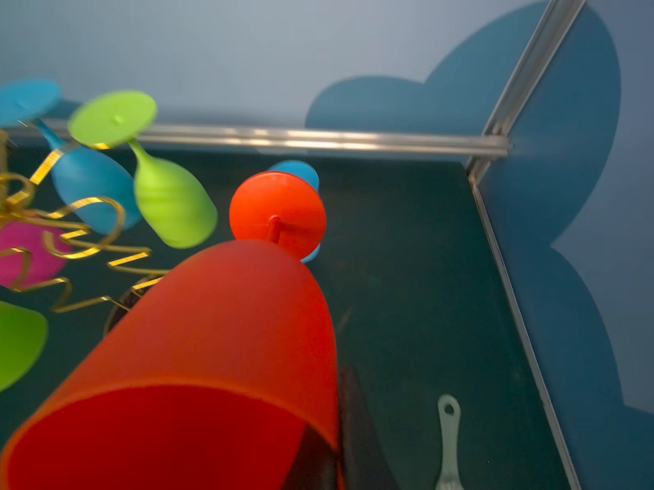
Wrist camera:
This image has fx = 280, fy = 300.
For the log: distance between point column 506, row 402 and point column 539, row 200 in centimetres? Tell me briefly. -> Looks like 31.8 centimetres.
How much farther than point column 641, row 272 is point column 480, row 267 from the camera in centimetres? Tell me briefly. -> Around 19.5 centimetres, I think.
How far is point column 506, row 402 from me, looking through this camera in centimetres? Tell me briefly. -> It's about 40.9 centimetres away.
Depth-wise, which is further back, point column 539, row 200 or point column 466, row 207? Tell me briefly. -> That's point column 466, row 207.
Could you estimate how far point column 21, row 342 is from the camera in centimetres? Tell me briefly. -> It's about 30.6 centimetres away.
Work out how far point column 193, row 97 is from the camera's viewpoint. Report lengths in centimetres. Tell me briefly. -> 57.7 centimetres.
